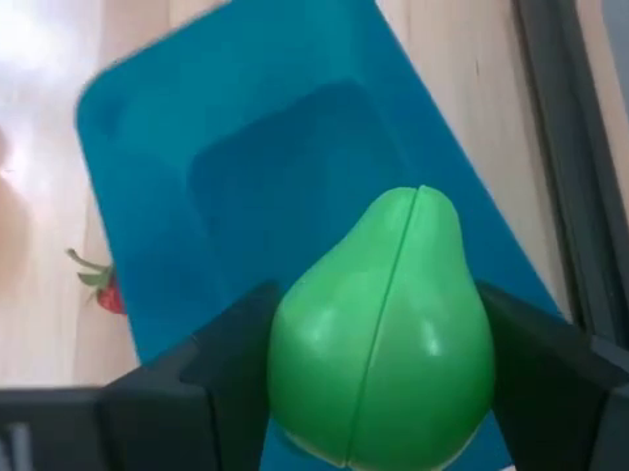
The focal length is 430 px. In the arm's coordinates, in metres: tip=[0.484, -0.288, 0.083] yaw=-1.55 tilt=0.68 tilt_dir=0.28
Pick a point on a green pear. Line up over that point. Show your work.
Green pear: pixel (383, 368)
Where the gripper would land: (366, 306)
Offset right in the picture ≈ 0.006 m
Offset up in the picture ≈ -0.015 m
Picture right, in the arm's axes = (cos(yaw), sin(yaw)) = (cos(-1.55), sin(-1.55)) = (0.021, -1.000)
Picture up, in the arm's axes = (-sin(yaw), cos(yaw)) = (1.000, 0.021)
Move = offset right × picture right + offset up × picture up = 0.006 × (0.021, -1.000) + (-0.015) × (1.000, 0.021) = (-0.015, -0.006) m
Target = tip + move = (0.484, -0.288) + (-0.015, -0.006) = (0.469, -0.294) m
Length of the move = √((-0.015)² + (-0.006)²) = 0.016 m
Lined up before moving (within 0.02 m)? 0.016 < 0.02, so yes
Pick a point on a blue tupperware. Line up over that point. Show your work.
Blue tupperware: pixel (257, 124)
Where the gripper would land: (366, 306)
Offset right in the picture ≈ -0.060 m
Offset up in the picture ≈ 0.100 m
Picture right, in the arm's axes = (cos(yaw), sin(yaw)) = (cos(-1.55), sin(-1.55)) = (0.021, -1.000)
Picture up, in the arm's axes = (-sin(yaw), cos(yaw)) = (1.000, 0.021)
Move = offset right × picture right + offset up × picture up = -0.060 × (0.021, -1.000) + 0.100 × (1.000, 0.021) = (0.099, 0.062) m
Target = tip + move = (0.484, -0.288) + (0.099, 0.062) = (0.583, -0.226) m
Length of the move = √(0.099² + 0.062²) = 0.117 m
Lined up before moving (within 0.02 m)? 0.117 ≥ 0.02, so no
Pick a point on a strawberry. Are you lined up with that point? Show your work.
Strawberry: pixel (100, 280)
Where the gripper would land: (366, 306)
Offset right in the picture ≈ -0.146 m
Offset up in the picture ≈ 0.026 m
Picture right, in the arm's axes = (cos(yaw), sin(yaw)) = (cos(-1.55), sin(-1.55)) = (0.021, -1.000)
Picture up, in the arm's axes = (-sin(yaw), cos(yaw)) = (1.000, 0.021)
Move = offset right × picture right + offset up × picture up = -0.146 × (0.021, -1.000) + 0.026 × (1.000, 0.021) = (0.023, 0.147) m
Target = tip + move = (0.484, -0.288) + (0.023, 0.147) = (0.507, -0.141) m
Length of the move = √(0.023² + 0.147²) = 0.149 m
Lined up (within 0.02 m)? 0.149 ≥ 0.02, so no
